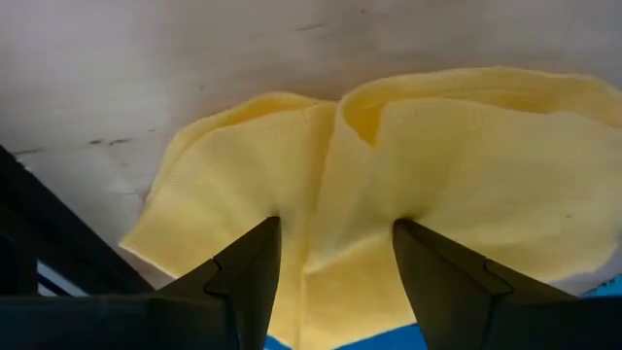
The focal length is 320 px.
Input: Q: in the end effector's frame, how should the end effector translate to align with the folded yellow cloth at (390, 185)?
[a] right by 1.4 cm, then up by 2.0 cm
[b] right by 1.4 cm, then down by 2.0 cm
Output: [a] right by 1.4 cm, then up by 2.0 cm
